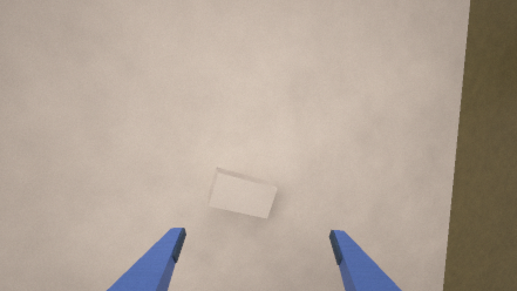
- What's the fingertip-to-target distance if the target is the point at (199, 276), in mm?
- 131 millimeters.
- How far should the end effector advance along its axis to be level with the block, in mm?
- 58 millimeters.
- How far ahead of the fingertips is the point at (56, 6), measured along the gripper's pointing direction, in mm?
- 109 millimeters.
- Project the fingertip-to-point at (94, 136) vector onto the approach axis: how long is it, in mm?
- 75 millimeters.
